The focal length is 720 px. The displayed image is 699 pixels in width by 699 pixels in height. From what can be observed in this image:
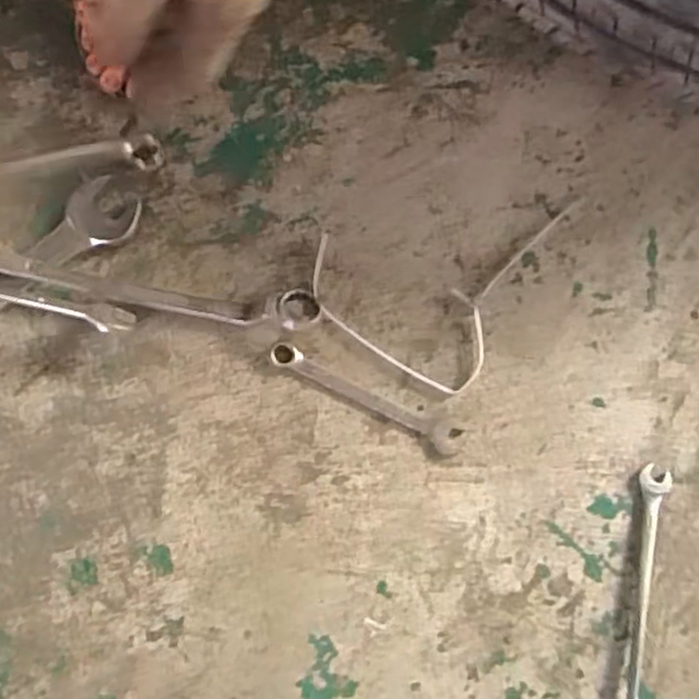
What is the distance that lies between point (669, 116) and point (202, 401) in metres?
0.42

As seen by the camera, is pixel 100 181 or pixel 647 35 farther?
pixel 100 181

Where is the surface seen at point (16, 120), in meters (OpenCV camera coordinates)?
(-0.257, -0.177, 0.557)

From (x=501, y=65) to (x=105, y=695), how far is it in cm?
54.0

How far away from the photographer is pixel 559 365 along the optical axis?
52.8 centimetres

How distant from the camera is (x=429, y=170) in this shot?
21.96 inches

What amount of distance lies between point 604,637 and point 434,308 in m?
0.26

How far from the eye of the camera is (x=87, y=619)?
0.48 meters

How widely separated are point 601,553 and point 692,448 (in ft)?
0.34

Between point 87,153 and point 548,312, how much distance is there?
1.214ft

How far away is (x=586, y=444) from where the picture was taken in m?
0.52

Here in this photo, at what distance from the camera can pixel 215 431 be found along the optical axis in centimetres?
50.7

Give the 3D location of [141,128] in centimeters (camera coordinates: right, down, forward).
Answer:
(-16.3, -17.3, 56.5)

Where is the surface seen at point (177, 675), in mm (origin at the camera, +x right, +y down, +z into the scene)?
(-112, 213, 470)

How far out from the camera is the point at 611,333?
0.53 metres

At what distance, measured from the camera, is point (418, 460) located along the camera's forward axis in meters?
0.51

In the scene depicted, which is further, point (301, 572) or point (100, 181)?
point (100, 181)

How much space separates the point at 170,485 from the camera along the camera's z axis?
0.50m

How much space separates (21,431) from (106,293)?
0.370 ft

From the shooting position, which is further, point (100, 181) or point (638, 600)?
point (100, 181)

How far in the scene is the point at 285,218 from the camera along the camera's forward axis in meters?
0.55
